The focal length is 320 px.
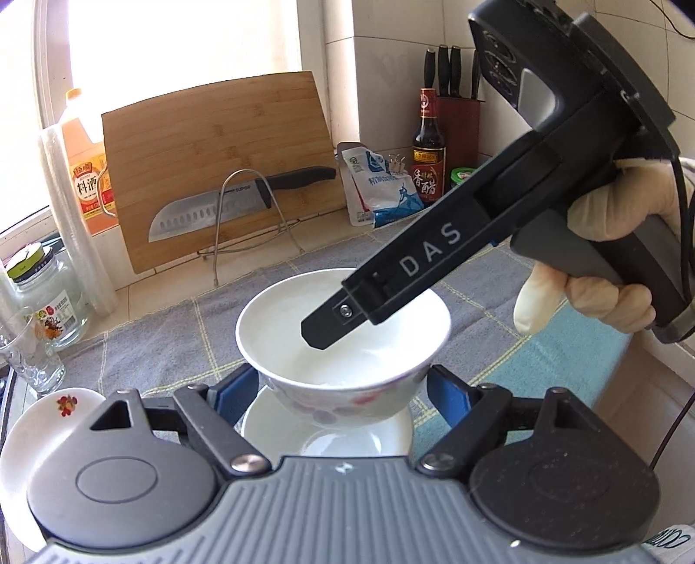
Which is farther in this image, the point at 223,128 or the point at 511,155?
the point at 223,128

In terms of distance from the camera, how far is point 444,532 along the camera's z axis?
38 mm

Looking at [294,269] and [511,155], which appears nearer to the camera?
[511,155]

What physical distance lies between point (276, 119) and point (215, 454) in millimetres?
505

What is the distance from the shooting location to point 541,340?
0.323 m

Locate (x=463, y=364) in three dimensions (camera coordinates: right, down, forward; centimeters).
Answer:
(12.3, 7.5, 31.0)

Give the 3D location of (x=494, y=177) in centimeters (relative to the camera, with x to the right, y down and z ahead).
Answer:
(4.3, -3.2, 8.0)

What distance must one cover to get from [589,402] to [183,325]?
48.3 centimetres

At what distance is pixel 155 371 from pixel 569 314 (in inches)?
20.31

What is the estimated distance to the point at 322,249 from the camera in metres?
0.513

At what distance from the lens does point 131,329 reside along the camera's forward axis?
370mm

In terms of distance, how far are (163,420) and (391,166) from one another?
586 millimetres

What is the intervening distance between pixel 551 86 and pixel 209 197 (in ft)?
1.425

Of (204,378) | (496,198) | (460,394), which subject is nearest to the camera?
(496,198)

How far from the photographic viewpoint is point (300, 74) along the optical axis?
1.498 feet

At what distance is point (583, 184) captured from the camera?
0.296 ft

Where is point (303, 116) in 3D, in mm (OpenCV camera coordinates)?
(-66, -288, 474)

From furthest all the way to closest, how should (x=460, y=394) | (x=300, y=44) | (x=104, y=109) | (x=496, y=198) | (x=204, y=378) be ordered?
(x=300, y=44)
(x=104, y=109)
(x=204, y=378)
(x=460, y=394)
(x=496, y=198)

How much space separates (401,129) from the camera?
2.055ft

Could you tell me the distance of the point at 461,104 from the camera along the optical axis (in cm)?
53.7

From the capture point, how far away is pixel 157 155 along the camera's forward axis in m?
0.377

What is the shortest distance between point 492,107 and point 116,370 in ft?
2.617

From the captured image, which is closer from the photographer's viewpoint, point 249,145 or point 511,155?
point 511,155
